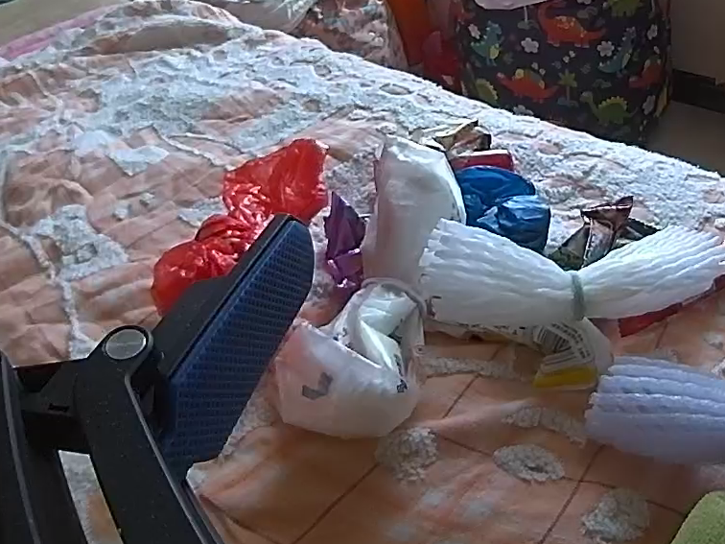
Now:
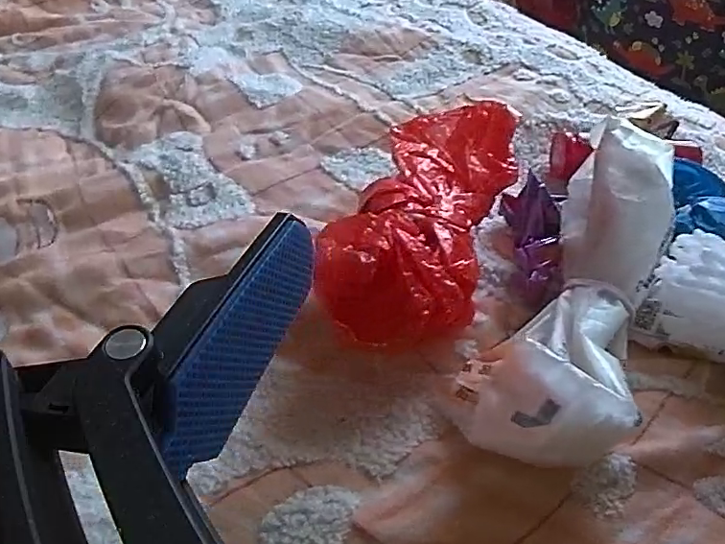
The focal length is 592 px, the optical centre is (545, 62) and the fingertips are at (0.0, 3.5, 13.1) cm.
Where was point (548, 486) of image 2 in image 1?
[356, 457]
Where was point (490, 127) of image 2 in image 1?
[301, 161]
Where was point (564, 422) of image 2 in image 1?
[338, 392]
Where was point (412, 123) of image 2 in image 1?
[242, 168]
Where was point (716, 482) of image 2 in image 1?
[518, 449]
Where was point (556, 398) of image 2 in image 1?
[328, 371]
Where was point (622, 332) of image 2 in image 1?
[413, 320]
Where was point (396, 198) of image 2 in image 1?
[217, 227]
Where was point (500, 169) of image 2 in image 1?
[310, 195]
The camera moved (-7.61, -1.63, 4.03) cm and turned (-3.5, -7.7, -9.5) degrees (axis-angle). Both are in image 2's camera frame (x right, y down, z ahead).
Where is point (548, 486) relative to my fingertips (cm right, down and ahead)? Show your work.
Match in image 1: (356, 457)
Lens distortion: too large to triangulate
Depth by eye ≈ 17.5 cm
Right of the camera ≈ 0.1 cm
Down from the camera ≈ 15.5 cm
Offset = (right, down, depth) - fingertips = (0.1, 15.5, 17.5) - (0.0, 3.5, 13.1) = (0.1, 12.0, 4.4) cm
Is that point where the fingertips would close? no
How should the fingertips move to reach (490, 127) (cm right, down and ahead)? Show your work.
Match in image 1: (301, 161)
Lens distortion: too large to triangulate
Depth by eye ≈ 30.4 cm
Right of the camera = (x - centre x) × depth / focal length = (490 - 545) × 30.4 / 592 = -2.8 cm
Down from the camera = (y - centre y) × depth / focal length = (127 - 62) × 30.4 / 592 = 3.3 cm
Offset = (right, down, depth) - fingertips = (-2.8, 3.3, 30.4) - (0.0, 3.5, 13.1) = (-2.8, -0.2, 17.3) cm
Is that point where the fingertips would close? no
